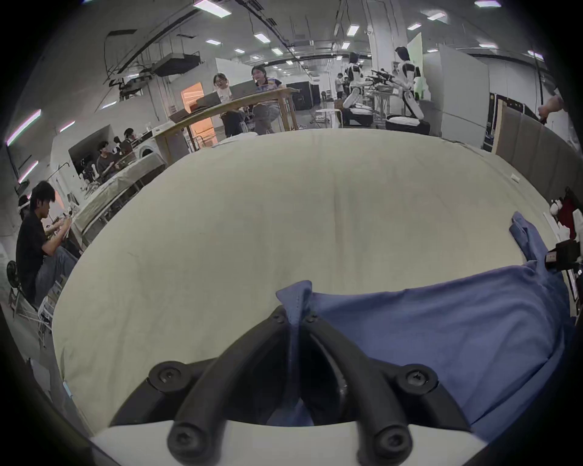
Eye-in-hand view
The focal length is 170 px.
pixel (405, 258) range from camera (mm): 174
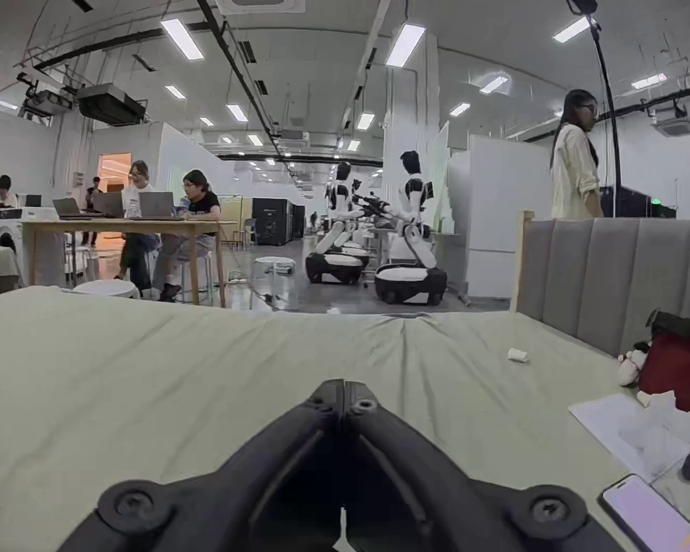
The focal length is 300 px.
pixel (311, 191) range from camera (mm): 8492
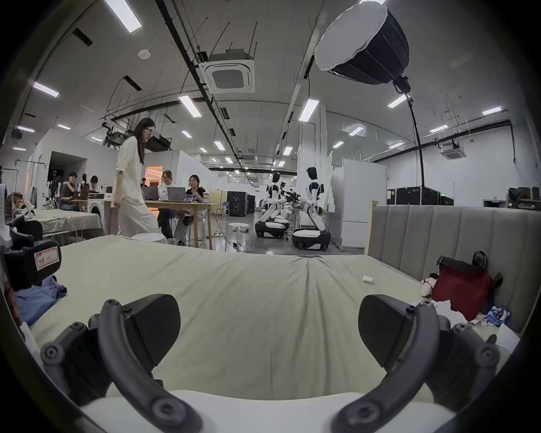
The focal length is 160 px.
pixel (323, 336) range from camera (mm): 294
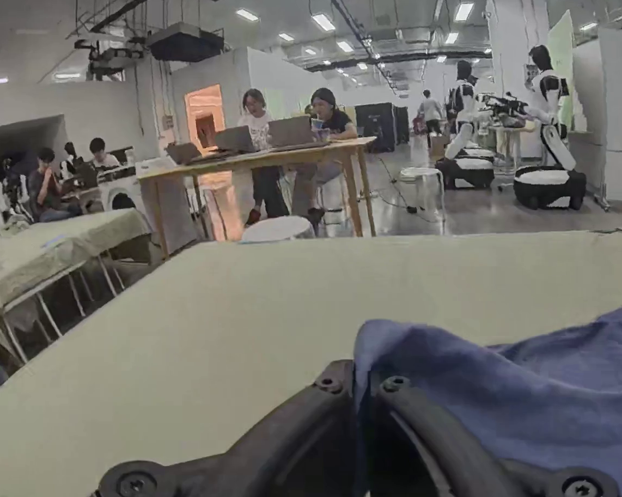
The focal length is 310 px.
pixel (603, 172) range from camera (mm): 1962
